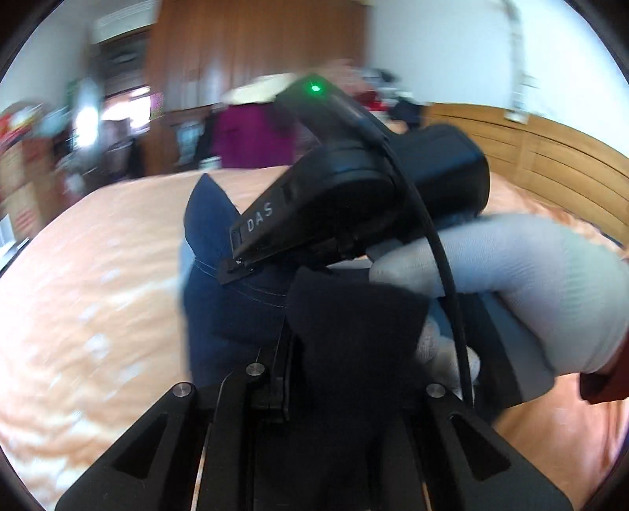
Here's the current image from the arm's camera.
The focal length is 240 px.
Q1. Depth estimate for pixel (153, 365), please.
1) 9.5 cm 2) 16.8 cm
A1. 2

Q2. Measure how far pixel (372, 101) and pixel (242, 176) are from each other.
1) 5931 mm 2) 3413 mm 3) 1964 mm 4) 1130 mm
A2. 4

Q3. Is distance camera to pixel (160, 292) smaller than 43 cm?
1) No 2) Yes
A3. 2

